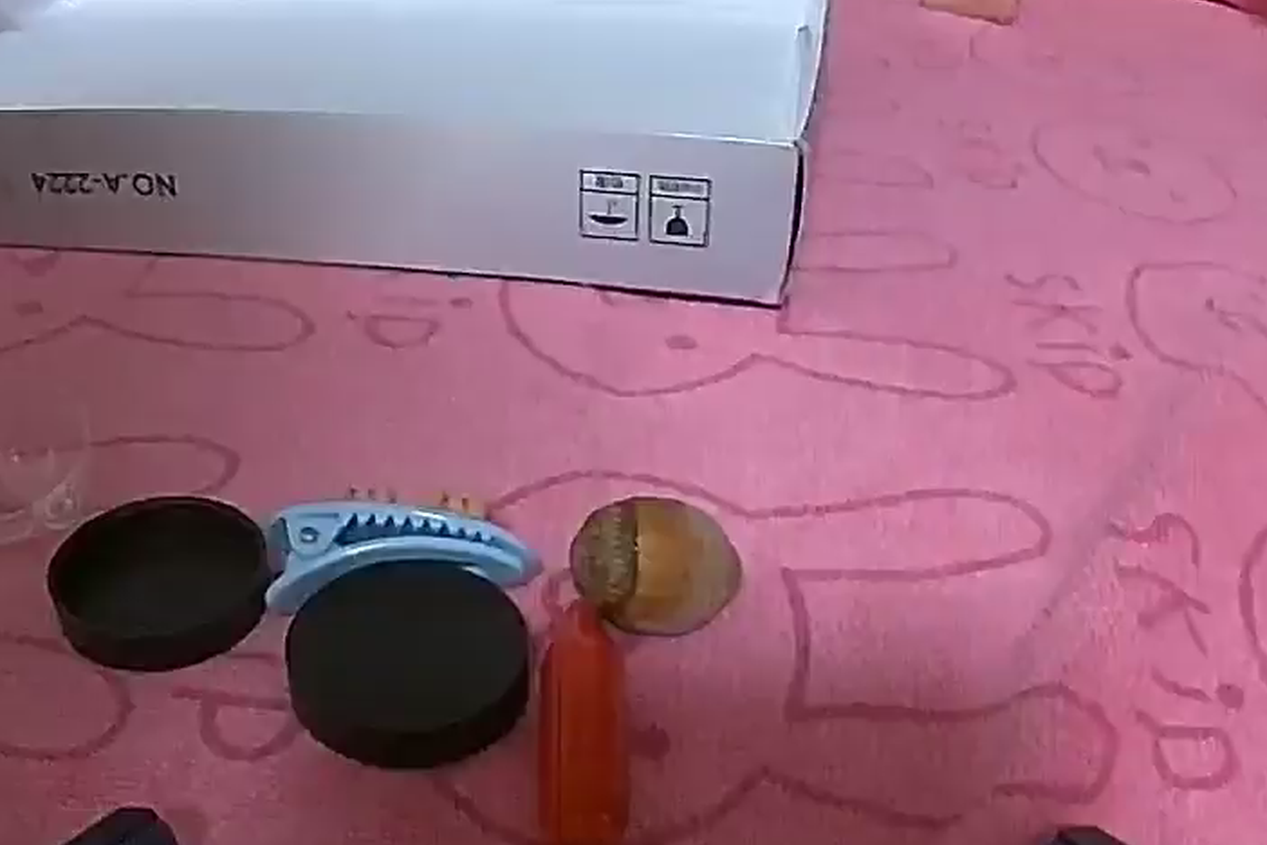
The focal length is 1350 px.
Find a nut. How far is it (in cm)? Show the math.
Location: (656, 567)
Opposite edges: (569, 566), (742, 566)
Size in pixels = 742 − 569 = 173 px
True size ≈ 2.6 cm
Depth = focal length × true size ÷ size in pixels = 1350 × 2.6 ÷ 173 = 20.3 cm
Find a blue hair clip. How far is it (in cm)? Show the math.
Location: (403, 540)
Opposite edges: (270, 563), (510, 532)
Size in pixels = √((510 − 270)² + (563 − 532)²) = 242 px
True size ≈ 3.7 cm
Depth = focal length × true size ÷ size in pixels = 1350 × 3.7 ÷ 242 = 20.6 cm
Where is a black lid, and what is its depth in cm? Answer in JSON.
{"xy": [168, 585], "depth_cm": 19.7}
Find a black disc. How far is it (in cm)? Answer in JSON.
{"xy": [412, 685], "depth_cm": 18.1}
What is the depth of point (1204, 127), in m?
0.410
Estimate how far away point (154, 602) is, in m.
0.195
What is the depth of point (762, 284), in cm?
27.8
